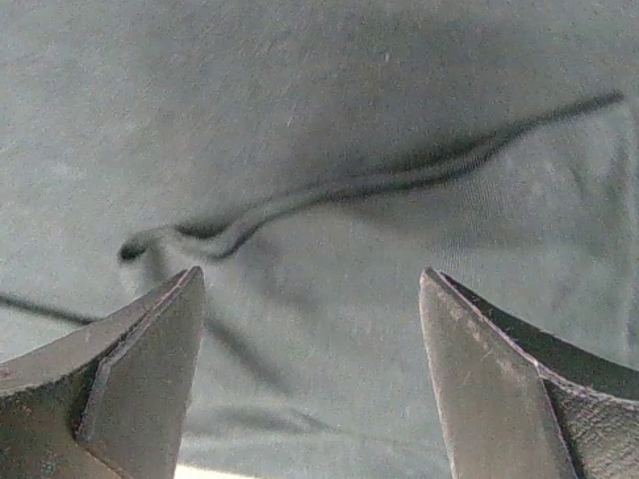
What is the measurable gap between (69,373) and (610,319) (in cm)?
17.3

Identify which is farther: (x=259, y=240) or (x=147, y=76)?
(x=259, y=240)

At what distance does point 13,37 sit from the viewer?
140 mm

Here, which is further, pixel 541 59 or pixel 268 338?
pixel 268 338

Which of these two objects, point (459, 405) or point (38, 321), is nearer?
point (459, 405)

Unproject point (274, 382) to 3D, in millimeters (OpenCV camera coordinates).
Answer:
(-21, 66, 243)

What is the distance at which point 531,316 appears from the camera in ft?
0.61

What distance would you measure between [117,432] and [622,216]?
5.63 inches

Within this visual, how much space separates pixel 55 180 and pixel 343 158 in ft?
0.33

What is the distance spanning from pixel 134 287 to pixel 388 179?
0.12 metres

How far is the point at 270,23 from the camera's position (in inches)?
4.99

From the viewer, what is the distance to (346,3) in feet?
0.40

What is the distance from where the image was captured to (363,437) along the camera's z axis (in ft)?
0.87

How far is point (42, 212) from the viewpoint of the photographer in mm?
187

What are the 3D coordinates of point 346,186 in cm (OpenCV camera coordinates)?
(0.8, -1.6, 15.8)

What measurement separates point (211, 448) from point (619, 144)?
0.868ft

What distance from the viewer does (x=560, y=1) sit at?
0.11 meters

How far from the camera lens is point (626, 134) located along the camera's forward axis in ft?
0.43

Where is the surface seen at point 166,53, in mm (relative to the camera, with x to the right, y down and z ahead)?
(-41, -50, 136)

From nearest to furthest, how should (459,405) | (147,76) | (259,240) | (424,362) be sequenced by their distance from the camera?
(459,405) < (147,76) < (259,240) < (424,362)

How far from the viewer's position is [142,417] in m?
0.10

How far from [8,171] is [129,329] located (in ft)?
0.37

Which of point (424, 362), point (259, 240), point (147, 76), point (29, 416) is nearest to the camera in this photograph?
point (29, 416)
